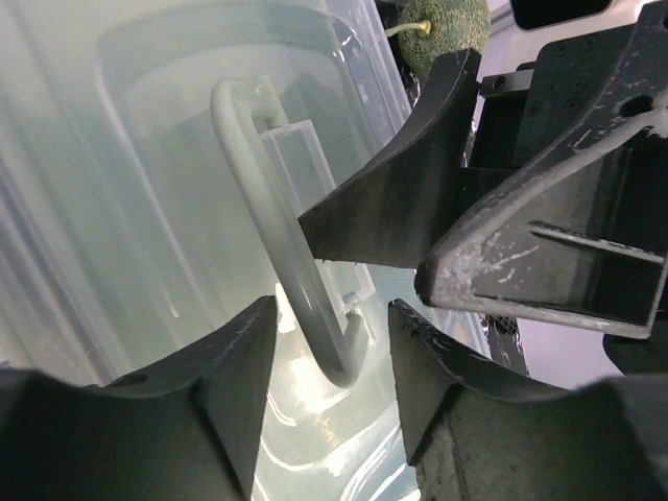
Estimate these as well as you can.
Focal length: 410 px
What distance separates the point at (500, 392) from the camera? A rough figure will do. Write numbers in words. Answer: seven centimetres
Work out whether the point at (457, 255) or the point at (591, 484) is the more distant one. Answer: the point at (457, 255)
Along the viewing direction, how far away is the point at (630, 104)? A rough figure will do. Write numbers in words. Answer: eleven centimetres
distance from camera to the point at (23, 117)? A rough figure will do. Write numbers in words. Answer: thirteen centimetres
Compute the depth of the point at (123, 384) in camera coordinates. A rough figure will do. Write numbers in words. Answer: seven centimetres
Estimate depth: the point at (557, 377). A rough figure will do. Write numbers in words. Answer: seventy-nine centimetres
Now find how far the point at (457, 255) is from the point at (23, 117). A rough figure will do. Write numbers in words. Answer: fourteen centimetres
